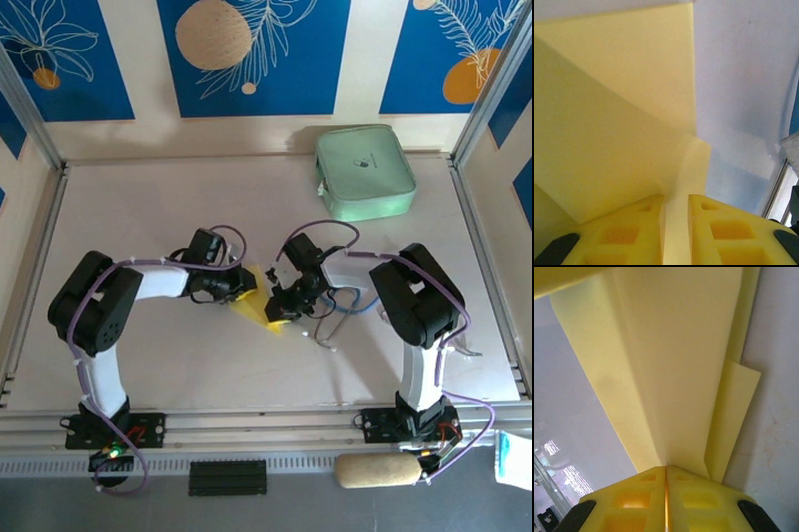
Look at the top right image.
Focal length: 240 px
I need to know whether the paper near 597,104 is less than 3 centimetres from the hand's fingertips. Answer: nope
